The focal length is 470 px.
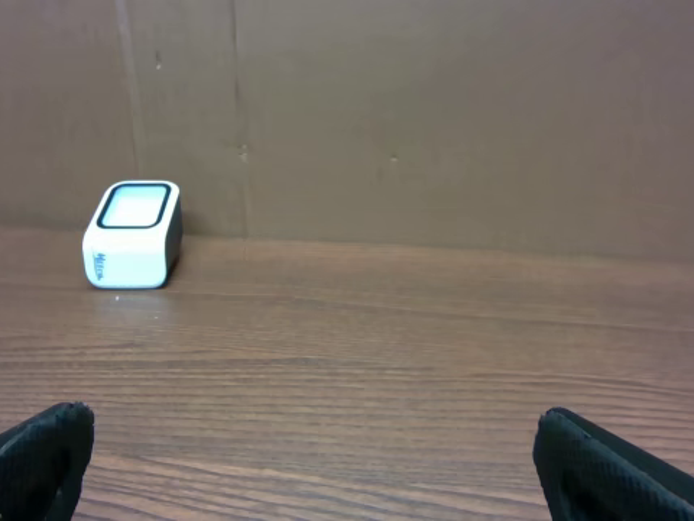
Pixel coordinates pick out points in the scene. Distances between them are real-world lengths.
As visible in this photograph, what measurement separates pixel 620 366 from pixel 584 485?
0.380m

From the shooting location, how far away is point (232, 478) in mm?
292

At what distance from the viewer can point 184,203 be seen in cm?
62.9

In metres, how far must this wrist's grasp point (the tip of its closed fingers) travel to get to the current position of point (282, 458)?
0.236

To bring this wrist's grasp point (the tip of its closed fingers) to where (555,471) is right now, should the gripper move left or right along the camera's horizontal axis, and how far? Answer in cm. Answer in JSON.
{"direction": "right", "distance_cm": 4.6}

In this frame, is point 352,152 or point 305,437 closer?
point 305,437

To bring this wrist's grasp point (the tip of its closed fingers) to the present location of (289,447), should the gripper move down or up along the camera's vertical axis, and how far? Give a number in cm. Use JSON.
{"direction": "down", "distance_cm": 9.3}

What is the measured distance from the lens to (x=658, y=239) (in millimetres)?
592

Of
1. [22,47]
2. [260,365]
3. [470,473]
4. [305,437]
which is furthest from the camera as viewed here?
[22,47]

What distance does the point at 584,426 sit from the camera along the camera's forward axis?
0.275 feet

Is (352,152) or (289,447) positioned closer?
(289,447)

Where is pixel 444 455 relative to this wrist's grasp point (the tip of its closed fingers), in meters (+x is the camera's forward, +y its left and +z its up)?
(0.222, -0.071, -0.095)

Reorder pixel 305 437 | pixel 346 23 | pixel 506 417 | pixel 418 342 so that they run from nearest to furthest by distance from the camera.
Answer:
pixel 305 437 → pixel 506 417 → pixel 418 342 → pixel 346 23

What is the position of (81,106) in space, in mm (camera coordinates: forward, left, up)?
(587, 347, 202)

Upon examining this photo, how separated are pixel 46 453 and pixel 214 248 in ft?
1.774

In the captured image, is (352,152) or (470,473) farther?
(352,152)

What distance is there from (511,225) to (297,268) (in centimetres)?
27.3

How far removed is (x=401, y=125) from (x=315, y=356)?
304mm

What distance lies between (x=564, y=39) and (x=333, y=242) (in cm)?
34.6

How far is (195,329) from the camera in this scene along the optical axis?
1.429 feet

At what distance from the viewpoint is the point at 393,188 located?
1.954 ft

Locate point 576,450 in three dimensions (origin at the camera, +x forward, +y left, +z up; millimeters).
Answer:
(83, -39, -33)

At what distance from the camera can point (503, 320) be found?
18.46 inches

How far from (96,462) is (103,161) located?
449 millimetres

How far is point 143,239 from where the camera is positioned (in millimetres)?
479

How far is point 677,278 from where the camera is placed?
0.556 metres

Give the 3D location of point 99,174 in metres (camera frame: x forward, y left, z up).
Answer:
(0.624, 0.343, 0.119)
